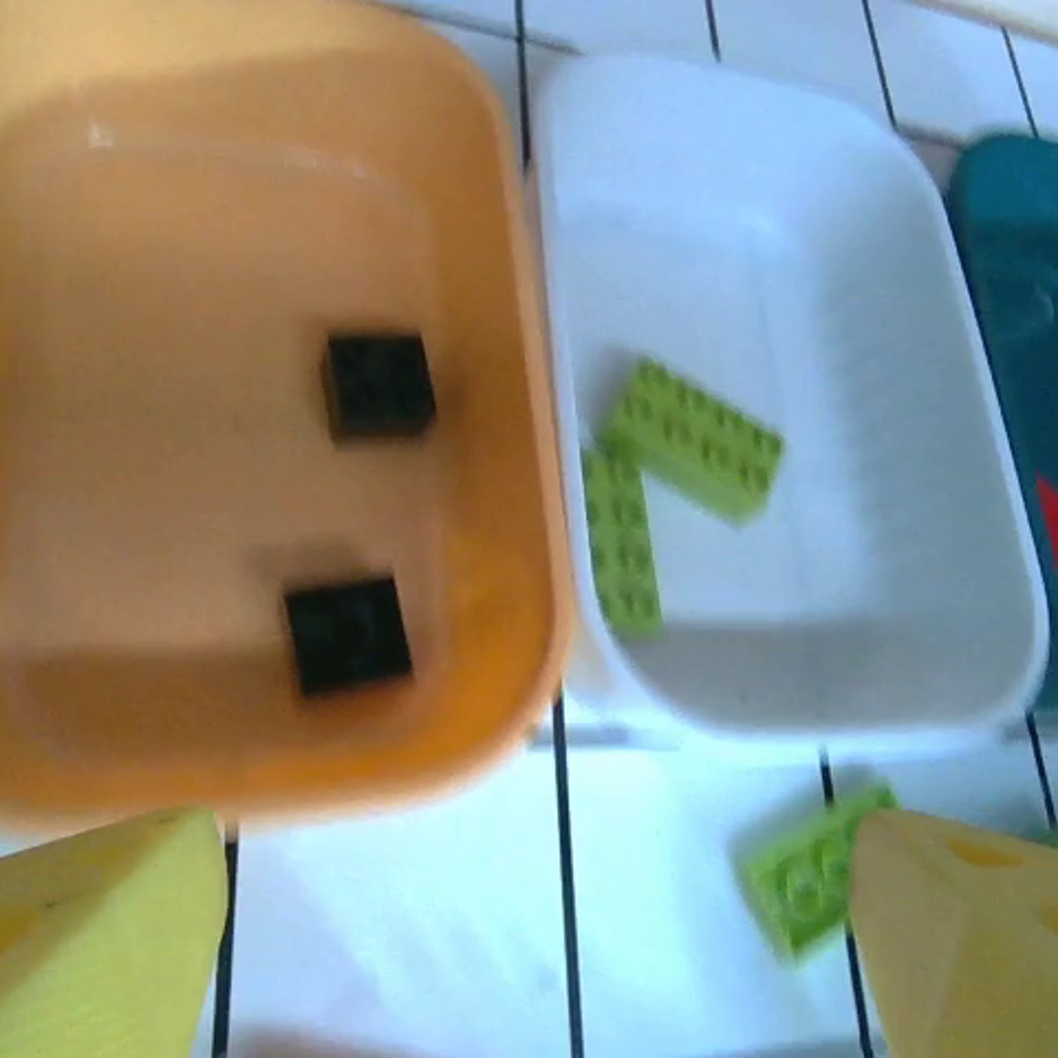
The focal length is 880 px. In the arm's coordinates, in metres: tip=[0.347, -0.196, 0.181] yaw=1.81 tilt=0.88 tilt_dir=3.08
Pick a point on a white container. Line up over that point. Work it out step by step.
White container: at (741, 232)
Spot straight below the gripper: (321, 859)
Gap right in the image ≈ 0.155 m
Gap up in the image ≈ 0.251 m
Image right, in the arm's axes = (cos(yaw), sin(yaw)) = (cos(1.81), sin(1.81)) = (-0.237, 0.972)
Image up, in the arm's axes = (-sin(yaw), cos(yaw)) = (-0.972, -0.237)
Move = gap right × image right + gap up × image up = 0.155 × (-0.237, 0.972) + 0.251 × (-0.972, -0.237) = (-0.281, 0.091) m
Goal = tip + move = (0.347, -0.196) + (-0.281, 0.091) = (0.066, -0.105) m
Distance to move = √((-0.281)² + 0.091²) = 0.295 m
Already lined up (within 0.02 m)? 0.295 ≥ 0.02, so no
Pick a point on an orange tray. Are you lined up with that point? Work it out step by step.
Orange tray: at (144, 197)
Spot straight below the gripper: (321, 859)
Gap right in the image ≈ -0.078 m
Gap up in the image ≈ 0.208 m
Image right, in the arm's axes = (cos(yaw), sin(yaw)) = (cos(1.81), sin(1.81)) = (-0.237, 0.972)
Image up, in the arm's axes = (-sin(yaw), cos(yaw)) = (-0.972, -0.237)
Move = gap right × image right + gap up × image up = -0.078 × (-0.237, 0.972) + 0.208 × (-0.972, -0.237) = (-0.184, -0.125) m
Goal = tip + move = (0.347, -0.196) + (-0.184, -0.125) = (0.163, -0.321) m
Distance to move = √((-0.184)² + (-0.125)²) = 0.222 m
Lined up (within 0.02 m)? 0.222 ≥ 0.02, so no
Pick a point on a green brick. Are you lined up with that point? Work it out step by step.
Green brick: at (697, 441)
Spot straight below the gripper: (321, 859)
Gap right in the image ≈ 0.116 m
Gap up in the image ≈ 0.138 m
Image right, in the arm's axes = (cos(yaw), sin(yaw)) = (cos(1.81), sin(1.81)) = (-0.237, 0.972)
Image up, in the arm's axes = (-sin(yaw), cos(yaw)) = (-0.972, -0.237)
Move = gap right × image right + gap up × image up = 0.116 × (-0.237, 0.972) + 0.138 × (-0.972, -0.237) = (-0.162, 0.080) m
Goal = tip + move = (0.347, -0.196) + (-0.162, 0.080) = (0.185, -0.116) m
Distance to move = √((-0.162)² + 0.080²) = 0.181 m
Lined up (within 0.02 m)? 0.181 ≥ 0.02, so no
